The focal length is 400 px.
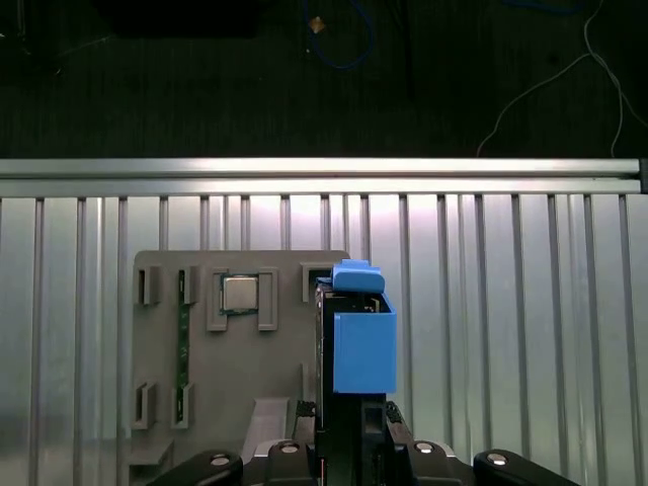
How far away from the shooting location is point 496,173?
41.8 cm

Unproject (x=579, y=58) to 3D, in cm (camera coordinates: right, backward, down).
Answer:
(84.5, -131.0, -62.7)

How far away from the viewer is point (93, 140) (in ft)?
3.868

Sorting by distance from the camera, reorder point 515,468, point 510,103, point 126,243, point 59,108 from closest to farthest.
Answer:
point 515,468, point 126,243, point 59,108, point 510,103

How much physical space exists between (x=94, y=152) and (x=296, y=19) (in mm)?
736

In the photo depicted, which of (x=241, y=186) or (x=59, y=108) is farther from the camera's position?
(x=59, y=108)

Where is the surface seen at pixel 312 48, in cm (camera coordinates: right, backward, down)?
(-3.7, -124.2, -62.2)

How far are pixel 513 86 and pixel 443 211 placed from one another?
3.653 ft

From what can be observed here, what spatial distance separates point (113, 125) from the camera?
118.6cm

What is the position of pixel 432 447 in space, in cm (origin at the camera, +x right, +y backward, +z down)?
(3.0, -11.2, 5.6)

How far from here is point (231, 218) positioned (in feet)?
1.294

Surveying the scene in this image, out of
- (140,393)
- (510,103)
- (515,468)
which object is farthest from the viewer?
(510,103)

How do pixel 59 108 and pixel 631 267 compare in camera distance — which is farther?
pixel 59 108

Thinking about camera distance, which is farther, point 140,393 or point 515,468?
point 140,393

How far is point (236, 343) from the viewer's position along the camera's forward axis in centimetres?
37.9

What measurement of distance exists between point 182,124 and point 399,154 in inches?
26.18

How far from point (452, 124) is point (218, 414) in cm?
115.7

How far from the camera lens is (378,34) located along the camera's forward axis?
126.2 cm

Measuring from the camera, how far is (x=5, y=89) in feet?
3.861

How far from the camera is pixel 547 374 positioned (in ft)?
1.329

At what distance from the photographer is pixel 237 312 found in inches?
14.83

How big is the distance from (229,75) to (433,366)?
3.665ft

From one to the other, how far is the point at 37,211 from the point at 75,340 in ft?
0.430
